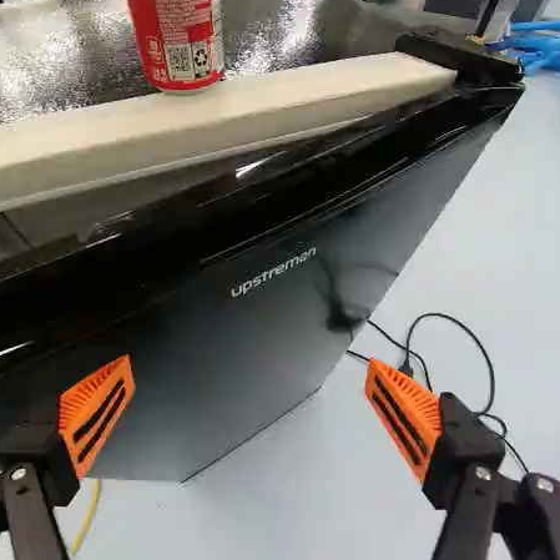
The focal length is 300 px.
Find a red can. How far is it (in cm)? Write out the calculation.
Location: (176, 38)
Opposite edges: (136, 42), (221, 38)
Size in pixels = √((221 - 136)² + (42 - 38)²) = 85 px
Real size ≈ 5.5 cm
Depth = focal length × real size / size in pixels = 300 × 5.5 / 85 = 19.4 cm
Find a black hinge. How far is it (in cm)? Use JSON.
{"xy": [459, 56], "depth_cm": 22.6}
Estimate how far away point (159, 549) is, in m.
0.689
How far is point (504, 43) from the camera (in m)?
2.239
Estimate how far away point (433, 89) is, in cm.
23.2
